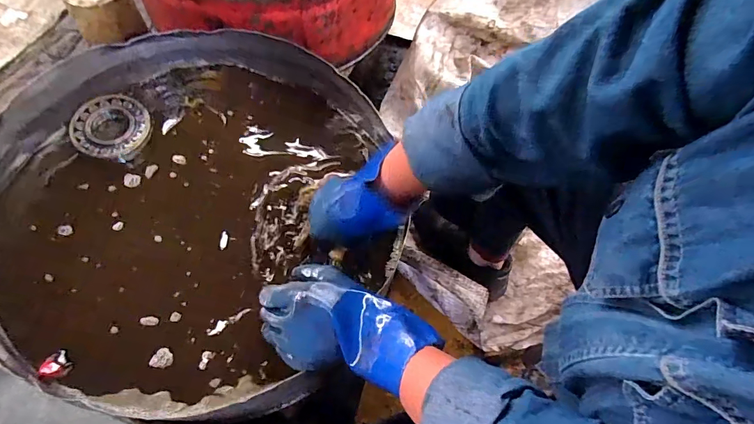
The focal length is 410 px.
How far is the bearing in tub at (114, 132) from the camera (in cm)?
64.6
